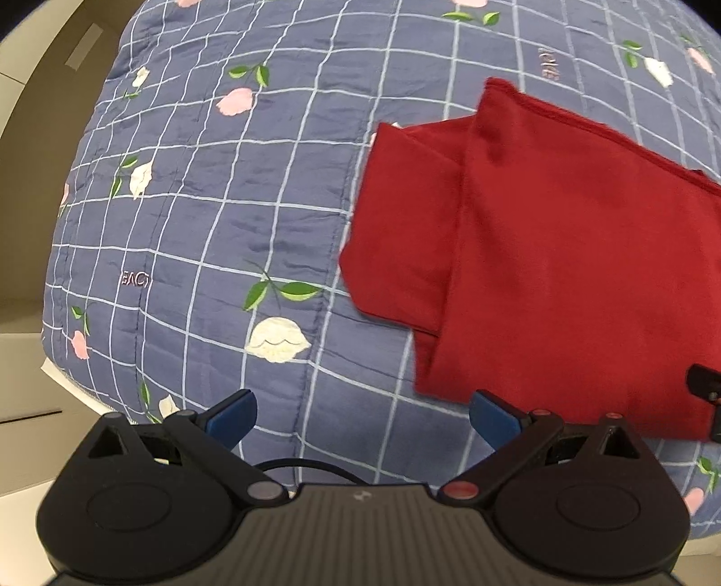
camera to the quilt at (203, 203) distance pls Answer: ~30.6 cm.
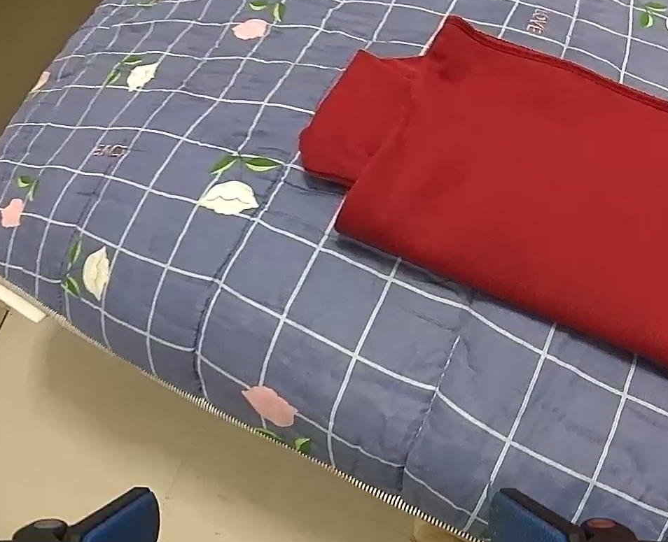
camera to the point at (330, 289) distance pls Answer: ~43.0 cm.
